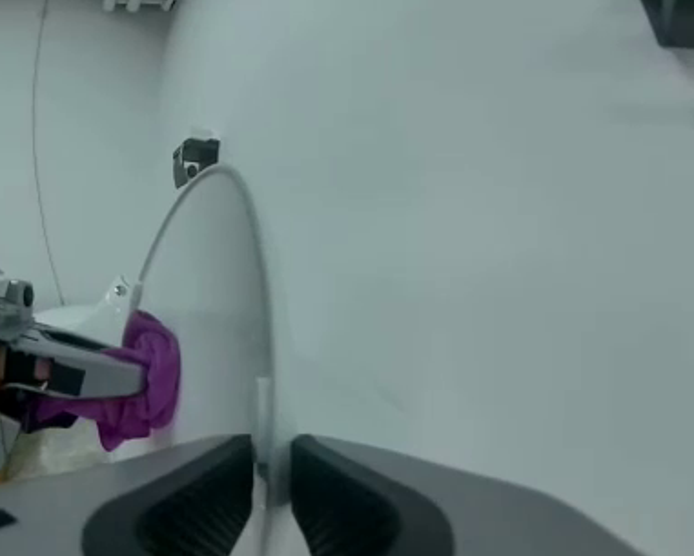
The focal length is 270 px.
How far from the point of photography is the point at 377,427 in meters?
0.370

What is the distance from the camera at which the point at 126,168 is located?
131.5 centimetres

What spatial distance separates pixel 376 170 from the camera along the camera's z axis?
1.332 feet

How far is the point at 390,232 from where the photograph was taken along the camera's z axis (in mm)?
394

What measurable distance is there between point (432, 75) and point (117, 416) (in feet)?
1.701

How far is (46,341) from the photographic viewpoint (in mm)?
105

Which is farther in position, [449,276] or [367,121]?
[367,121]

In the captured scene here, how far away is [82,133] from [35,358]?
1949 millimetres

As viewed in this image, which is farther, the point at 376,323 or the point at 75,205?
the point at 75,205

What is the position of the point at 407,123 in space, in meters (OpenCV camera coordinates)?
(0.090, -0.213, 0.370)

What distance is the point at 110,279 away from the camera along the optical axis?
4.205 ft

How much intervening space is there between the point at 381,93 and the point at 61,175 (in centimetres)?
183.9

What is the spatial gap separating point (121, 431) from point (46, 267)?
5.798ft

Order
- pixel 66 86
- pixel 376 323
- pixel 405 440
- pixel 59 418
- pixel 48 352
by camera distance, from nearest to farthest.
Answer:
pixel 48 352 → pixel 59 418 → pixel 405 440 → pixel 376 323 → pixel 66 86

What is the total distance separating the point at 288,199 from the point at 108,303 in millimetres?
954

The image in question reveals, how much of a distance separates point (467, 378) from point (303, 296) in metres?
0.310

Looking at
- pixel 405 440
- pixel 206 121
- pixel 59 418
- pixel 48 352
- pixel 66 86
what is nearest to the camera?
pixel 48 352

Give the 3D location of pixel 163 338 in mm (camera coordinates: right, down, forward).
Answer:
(-147, 48, 185)

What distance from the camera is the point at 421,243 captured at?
1.194 ft

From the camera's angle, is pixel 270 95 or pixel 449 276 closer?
pixel 449 276

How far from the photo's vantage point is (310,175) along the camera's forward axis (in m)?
0.496

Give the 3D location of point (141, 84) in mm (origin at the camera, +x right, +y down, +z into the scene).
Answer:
(-1269, -1363, 1310)

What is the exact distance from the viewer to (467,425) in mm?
308
